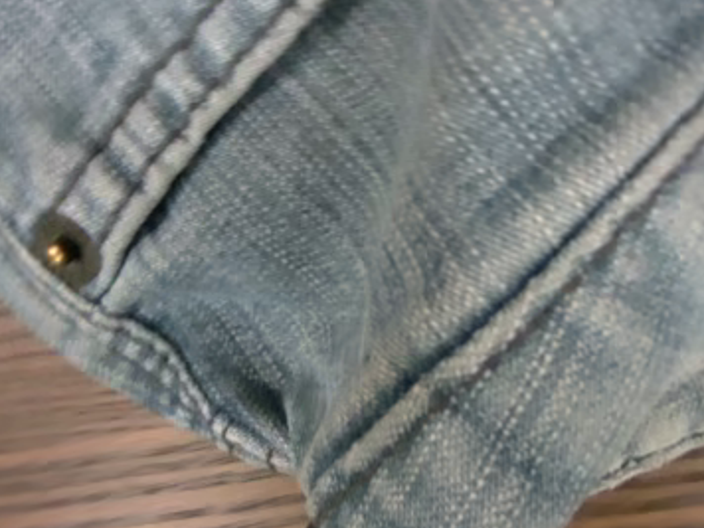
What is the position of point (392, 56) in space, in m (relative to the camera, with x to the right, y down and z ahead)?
(0.005, -0.027, 0.084)

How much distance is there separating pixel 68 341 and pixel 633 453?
0.284ft

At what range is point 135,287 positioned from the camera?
0.096 m

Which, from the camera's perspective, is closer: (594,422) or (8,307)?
(594,422)

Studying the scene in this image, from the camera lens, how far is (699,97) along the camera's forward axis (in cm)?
7.3

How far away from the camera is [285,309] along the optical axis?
3.71 inches

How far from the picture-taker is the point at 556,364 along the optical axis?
0.233 ft

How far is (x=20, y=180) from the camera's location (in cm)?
9.6

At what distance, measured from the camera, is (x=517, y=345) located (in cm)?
7.1

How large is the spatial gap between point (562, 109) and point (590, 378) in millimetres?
32

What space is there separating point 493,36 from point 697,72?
25 millimetres

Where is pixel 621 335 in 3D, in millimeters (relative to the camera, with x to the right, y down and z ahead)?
(32, 8, 72)

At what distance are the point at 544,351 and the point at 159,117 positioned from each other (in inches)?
2.35

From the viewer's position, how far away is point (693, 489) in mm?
94

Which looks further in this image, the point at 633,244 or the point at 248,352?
the point at 248,352

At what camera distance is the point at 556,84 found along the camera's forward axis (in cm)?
7.4

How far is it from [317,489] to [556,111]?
0.174ft

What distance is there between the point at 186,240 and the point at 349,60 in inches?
1.32

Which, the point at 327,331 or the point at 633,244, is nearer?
the point at 633,244

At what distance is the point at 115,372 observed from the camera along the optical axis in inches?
3.94

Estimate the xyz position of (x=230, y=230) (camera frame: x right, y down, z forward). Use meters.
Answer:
(-0.017, -0.005, 0.092)
